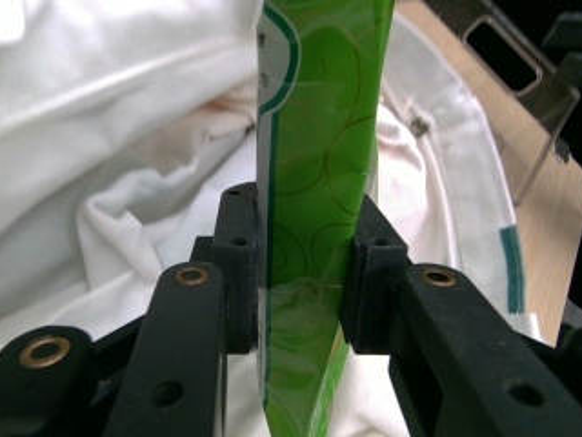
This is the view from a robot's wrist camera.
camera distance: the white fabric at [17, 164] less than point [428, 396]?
no

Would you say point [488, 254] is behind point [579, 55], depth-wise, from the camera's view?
no

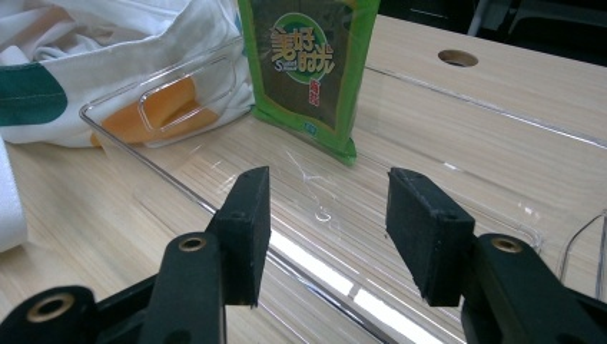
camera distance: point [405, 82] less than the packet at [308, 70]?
no

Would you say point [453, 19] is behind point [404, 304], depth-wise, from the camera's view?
yes

